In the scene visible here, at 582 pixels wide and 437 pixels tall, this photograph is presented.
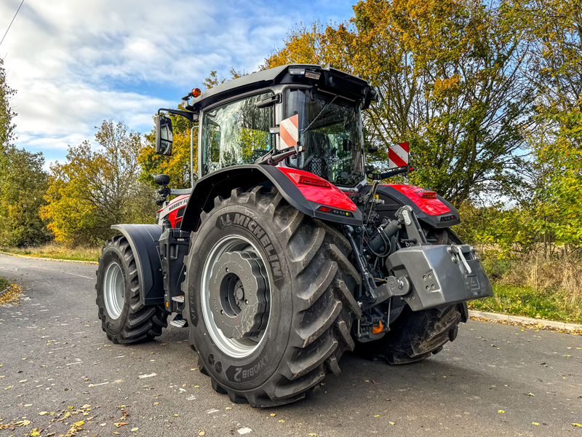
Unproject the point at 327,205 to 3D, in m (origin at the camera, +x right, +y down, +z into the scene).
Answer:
(0.25, -0.09, 2.88)

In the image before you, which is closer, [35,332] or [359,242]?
[359,242]

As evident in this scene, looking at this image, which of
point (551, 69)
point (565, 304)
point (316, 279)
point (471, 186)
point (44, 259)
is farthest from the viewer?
point (44, 259)

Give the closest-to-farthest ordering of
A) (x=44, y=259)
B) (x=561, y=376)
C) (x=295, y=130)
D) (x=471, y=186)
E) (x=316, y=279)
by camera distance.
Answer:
(x=316, y=279) < (x=295, y=130) < (x=561, y=376) < (x=471, y=186) < (x=44, y=259)

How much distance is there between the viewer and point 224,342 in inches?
134

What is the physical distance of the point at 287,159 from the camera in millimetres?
3625

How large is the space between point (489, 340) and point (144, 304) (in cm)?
438

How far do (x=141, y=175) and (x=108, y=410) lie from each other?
70.1ft

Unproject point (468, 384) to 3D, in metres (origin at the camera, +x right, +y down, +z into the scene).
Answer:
(1.56, 1.46, 3.70)

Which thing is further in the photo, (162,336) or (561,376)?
(162,336)

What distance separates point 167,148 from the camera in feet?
14.9

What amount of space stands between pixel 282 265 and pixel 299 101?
1.60 meters

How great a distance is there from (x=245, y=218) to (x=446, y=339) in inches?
89.1

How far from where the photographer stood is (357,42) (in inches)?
476

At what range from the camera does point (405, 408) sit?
3.12m

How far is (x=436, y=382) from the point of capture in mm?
3740

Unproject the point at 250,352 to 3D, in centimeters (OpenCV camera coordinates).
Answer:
(-30, 98, 310)

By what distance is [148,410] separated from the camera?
312 cm

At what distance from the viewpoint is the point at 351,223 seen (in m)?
2.92

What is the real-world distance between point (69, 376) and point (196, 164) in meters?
2.45

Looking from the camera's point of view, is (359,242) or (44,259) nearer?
(359,242)

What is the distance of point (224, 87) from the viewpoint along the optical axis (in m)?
4.19

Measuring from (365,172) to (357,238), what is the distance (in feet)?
4.22
